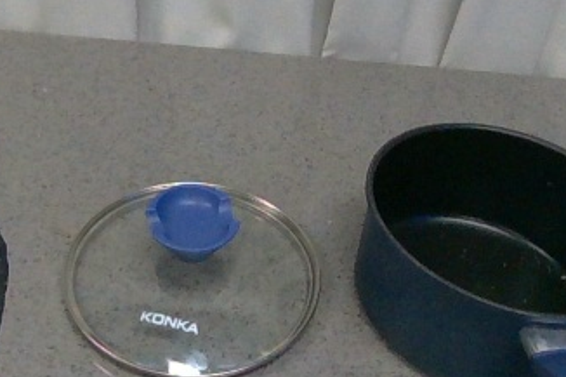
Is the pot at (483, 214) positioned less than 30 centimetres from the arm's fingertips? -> No
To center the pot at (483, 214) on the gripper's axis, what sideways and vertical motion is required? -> Right 18.0 centimetres, down 24.8 centimetres
